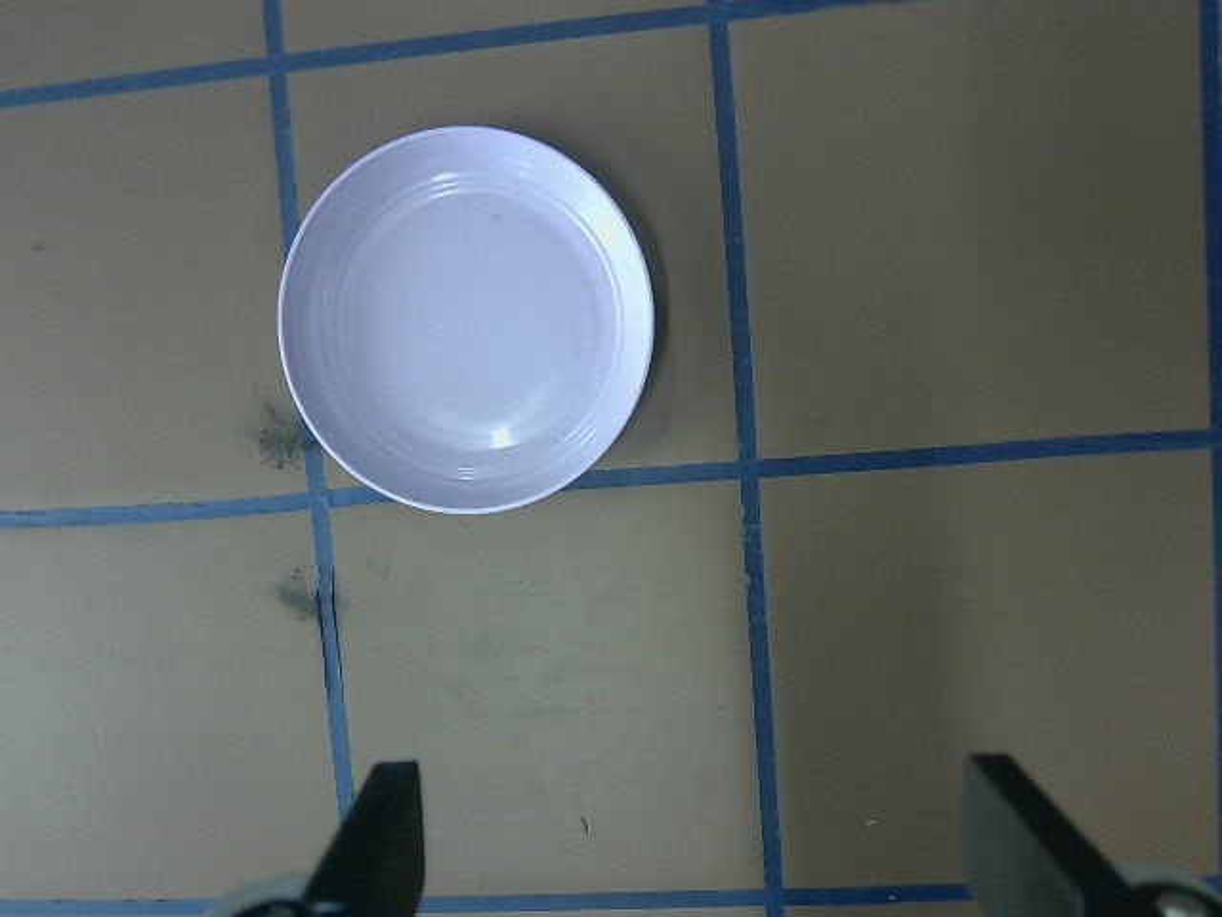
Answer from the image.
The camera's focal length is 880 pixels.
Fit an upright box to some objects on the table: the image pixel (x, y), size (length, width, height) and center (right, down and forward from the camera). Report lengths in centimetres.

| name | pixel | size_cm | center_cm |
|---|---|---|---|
| white plate | [466, 312] | [19.3, 19.2, 2.3] | [-7.5, -7.2, 47.1] |

